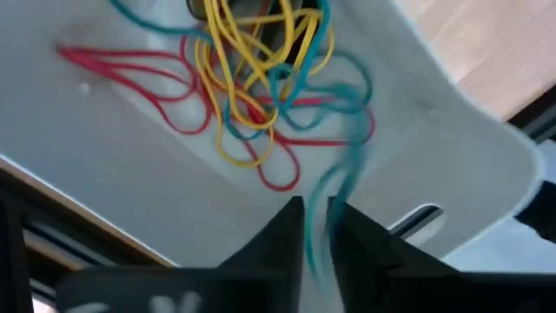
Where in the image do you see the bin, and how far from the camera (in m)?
(113, 182), 0.122 m

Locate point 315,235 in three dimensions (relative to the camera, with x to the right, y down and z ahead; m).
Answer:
(0.024, 0.052, 0.194)

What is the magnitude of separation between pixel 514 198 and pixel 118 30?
208 millimetres

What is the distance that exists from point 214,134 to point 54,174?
89mm

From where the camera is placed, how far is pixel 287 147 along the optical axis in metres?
0.185

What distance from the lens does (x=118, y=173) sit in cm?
12.8

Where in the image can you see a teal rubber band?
[354, 158]

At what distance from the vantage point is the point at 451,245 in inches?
4.86

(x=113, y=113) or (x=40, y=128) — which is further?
(x=113, y=113)

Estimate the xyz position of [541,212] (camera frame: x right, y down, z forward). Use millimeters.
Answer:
(194, 39, 207)

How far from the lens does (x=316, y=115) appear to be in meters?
0.177

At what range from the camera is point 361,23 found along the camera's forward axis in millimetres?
156

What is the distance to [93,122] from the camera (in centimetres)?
13.7

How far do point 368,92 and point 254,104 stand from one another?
0.070 metres

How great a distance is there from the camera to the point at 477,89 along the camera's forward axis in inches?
6.86

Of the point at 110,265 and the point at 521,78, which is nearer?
the point at 521,78

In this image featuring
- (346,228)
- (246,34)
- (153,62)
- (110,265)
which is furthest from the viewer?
(110,265)

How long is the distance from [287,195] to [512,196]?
125mm

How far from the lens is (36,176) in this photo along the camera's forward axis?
10.1 cm
